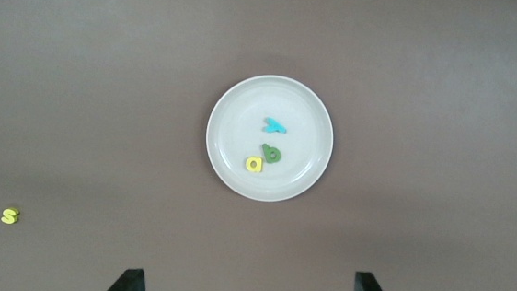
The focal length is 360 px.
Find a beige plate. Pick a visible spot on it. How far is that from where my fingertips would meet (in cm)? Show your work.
Where the fingertips would meet: at (253, 279), depth ≈ 16.4 cm
Beige plate: at (226, 168), depth ≈ 57.1 cm
Ahead = object depth - fingertip depth = 57.1 - 16.4 = 40.7 cm
Right of the fingertips ≈ -6.9 cm
Down from the fingertips ≈ -2.9 cm
Straight-line distance = sqrt(ahead^2 + right^2 + down^2) = sqrt(40.7^2 + (-6.9)^2 + (-2.9)^2) = 41.4 cm
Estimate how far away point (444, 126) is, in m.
0.590
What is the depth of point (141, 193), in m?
0.585
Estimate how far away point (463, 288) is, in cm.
63.7
